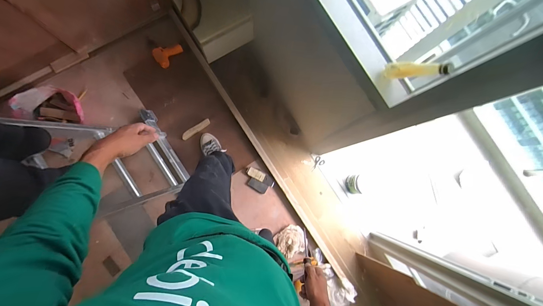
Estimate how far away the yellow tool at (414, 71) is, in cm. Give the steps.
Opposite edges: (382, 71), (453, 66)
True span across the view ≈ 21.2 cm
Span in the image = √((453 − 382)² + (71 − 66)²) = 71 px
Focal length ≈ 230 px
Distance from the camera = focal length × true span / span in the image = 230 × 21.2 / 71 = 68.7 cm
